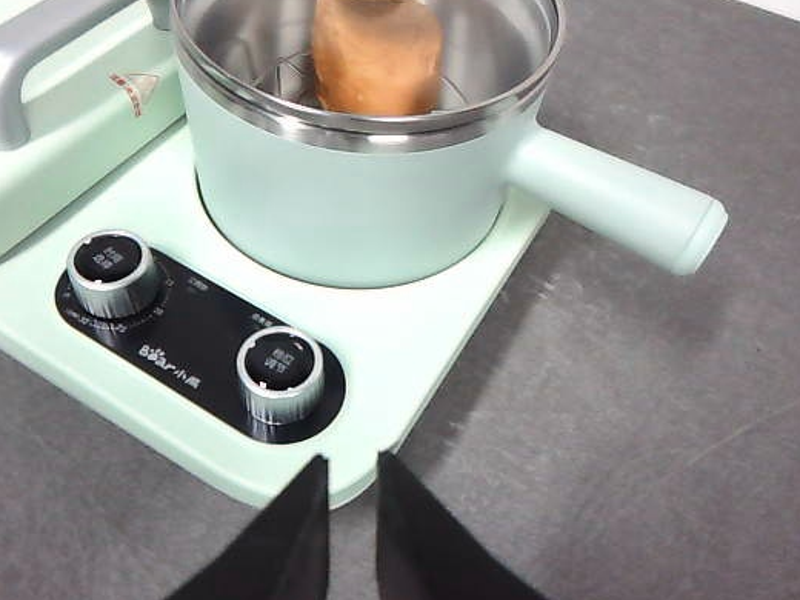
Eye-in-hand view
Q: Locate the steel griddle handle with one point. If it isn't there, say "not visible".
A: (39, 51)
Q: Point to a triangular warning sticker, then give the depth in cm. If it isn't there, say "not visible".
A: (134, 90), 33 cm
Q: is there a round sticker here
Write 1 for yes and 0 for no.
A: 0
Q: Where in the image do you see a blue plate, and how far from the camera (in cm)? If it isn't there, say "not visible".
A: not visible
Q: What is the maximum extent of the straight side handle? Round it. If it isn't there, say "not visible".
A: 8 cm
